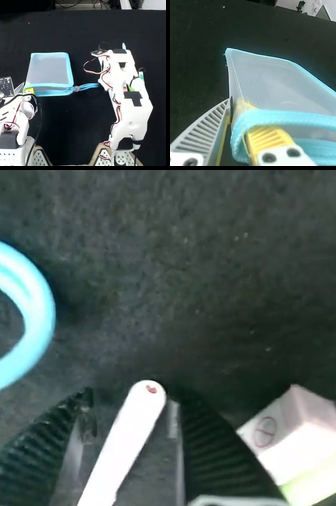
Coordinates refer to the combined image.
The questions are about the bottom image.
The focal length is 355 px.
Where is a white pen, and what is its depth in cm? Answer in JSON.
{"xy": [115, 462], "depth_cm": 14.1}
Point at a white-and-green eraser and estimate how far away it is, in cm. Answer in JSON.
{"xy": [299, 438], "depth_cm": 10.2}
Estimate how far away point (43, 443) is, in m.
0.098
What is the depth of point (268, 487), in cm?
8.5
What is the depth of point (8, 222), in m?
0.090
